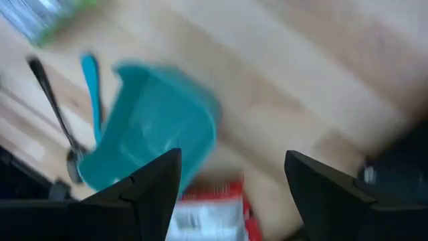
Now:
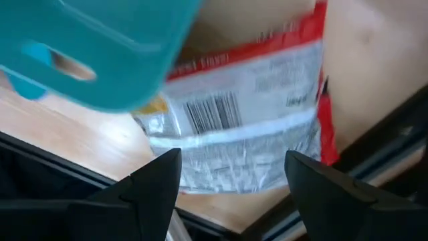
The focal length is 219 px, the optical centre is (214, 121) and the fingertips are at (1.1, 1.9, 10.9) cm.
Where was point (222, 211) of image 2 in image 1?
out of view
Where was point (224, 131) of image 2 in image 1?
[192, 231]
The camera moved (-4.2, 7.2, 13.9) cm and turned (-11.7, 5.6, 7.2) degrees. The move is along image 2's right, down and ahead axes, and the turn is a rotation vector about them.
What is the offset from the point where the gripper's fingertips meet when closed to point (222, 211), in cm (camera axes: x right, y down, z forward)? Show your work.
Match in image 1: out of view, so can't triangulate
Depth ≈ 23.2 cm
Right of the camera = (x − centre x) × depth / focal length = (222 − 214) × 23.2 / 219 = 0.8 cm
Down from the camera = (y − centre y) × depth / focal length = (211 − 121) × 23.2 / 219 = 9.5 cm
Offset = (right, down, depth) − fingertips = (0.8, 9.5, 23.2) − (1.1, 1.9, 10.9) = (-0.3, 7.6, 12.3) cm
Between the fingers? no
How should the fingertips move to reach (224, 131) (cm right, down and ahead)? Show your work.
Match in image 1: (192, 231)
Lens distortion: small
Without the rotation = (192, 231) rotated by (11.7, -5.6, -7.2) degrees = (183, 184)
Disparity in y = 184 − 131 = 53 px
Pixels from centre = 184 − 121 = 63 px
Depth = (focal length × move down − pixels from centre × move ahead) / disparity = (219 × 7.2 − 63 × 13.9) / 53 = (1576.8 − 875.7) / 53 = 701.1 / 53 = 13.2 cm
Right of the camera = (x − centre x) × depth / focal length = (224 − 214) × 13.2 / 219 = 0.6 cm
Down from the camera = (y − centre y) × depth / focal length = (131 − 121) × 13.2 / 219 = 0.6 cm
Offset = (right, down, depth) − fingertips = (0.6, 0.6, 13.2) − (1.1, 1.9, 10.9) = (-0.5, -1.3, 2.3) cm
Between the fingers? no
